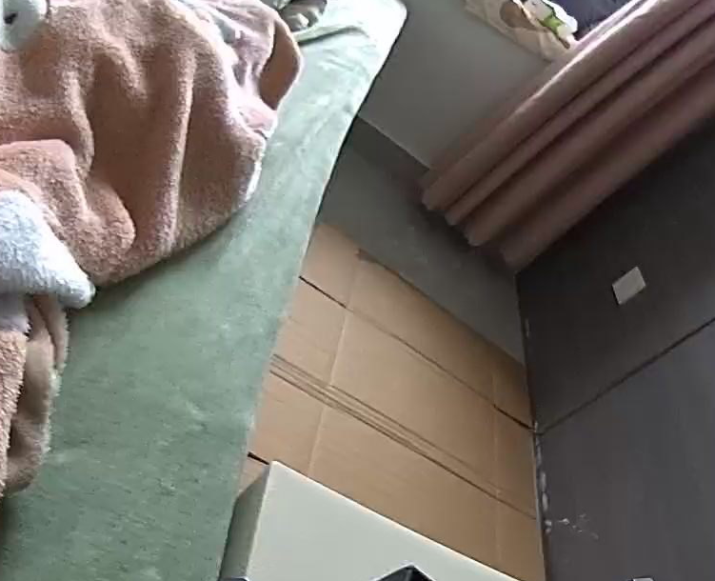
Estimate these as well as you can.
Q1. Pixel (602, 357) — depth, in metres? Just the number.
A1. 1.299

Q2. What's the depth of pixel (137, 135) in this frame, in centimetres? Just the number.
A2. 32.0

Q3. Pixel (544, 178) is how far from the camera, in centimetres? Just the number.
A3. 154.1

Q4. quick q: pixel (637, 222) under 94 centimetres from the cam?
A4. No.

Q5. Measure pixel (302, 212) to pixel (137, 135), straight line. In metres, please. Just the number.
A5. 0.197

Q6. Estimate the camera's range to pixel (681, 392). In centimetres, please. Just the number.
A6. 102.9

